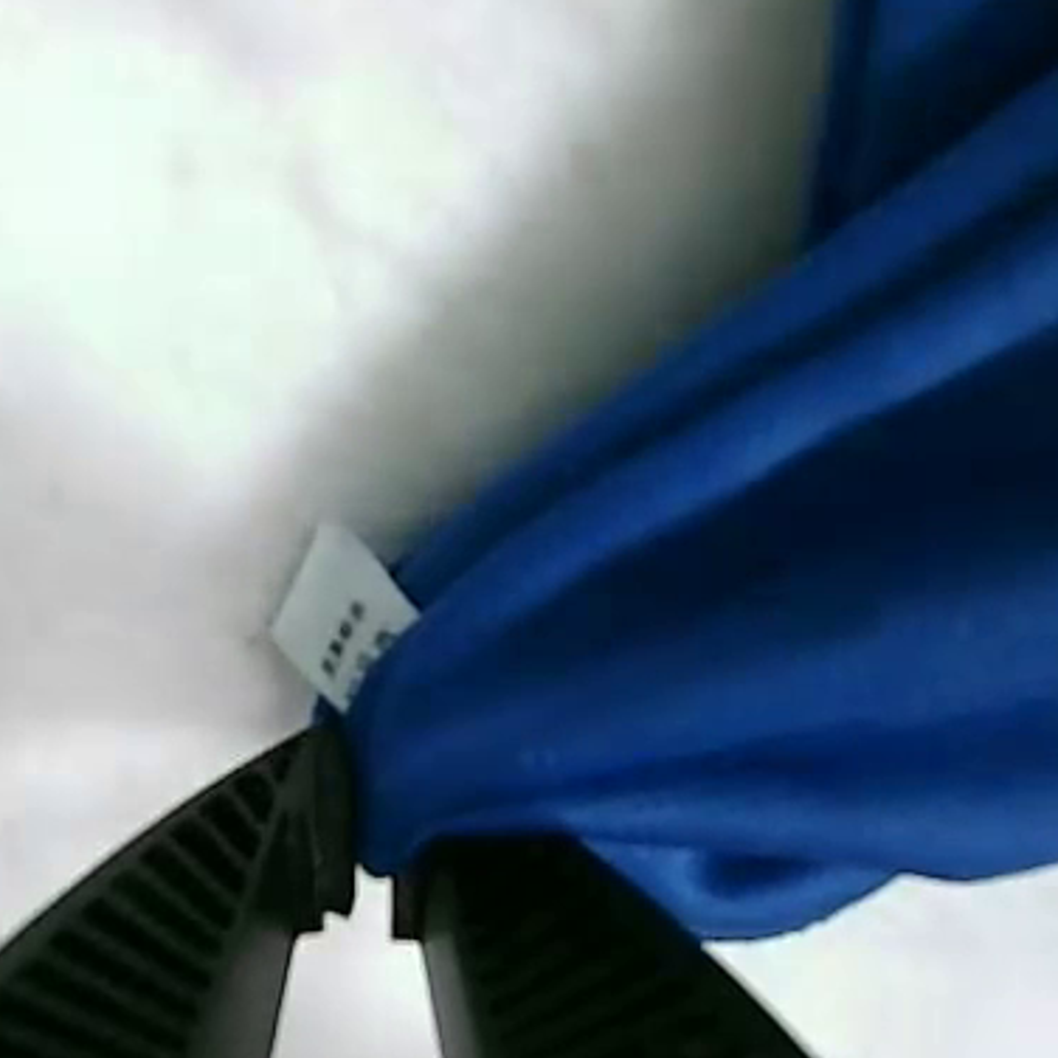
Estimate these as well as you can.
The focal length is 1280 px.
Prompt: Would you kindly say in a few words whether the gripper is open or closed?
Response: Nearly closed, slight gap

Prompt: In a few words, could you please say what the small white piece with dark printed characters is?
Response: A printed tag

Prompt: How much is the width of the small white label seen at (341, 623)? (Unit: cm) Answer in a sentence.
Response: My estimate is 1.1 centimetres.

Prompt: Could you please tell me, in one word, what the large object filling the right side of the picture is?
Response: Fabric

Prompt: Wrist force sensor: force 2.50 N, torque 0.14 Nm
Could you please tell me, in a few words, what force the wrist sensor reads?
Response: 2.50 N

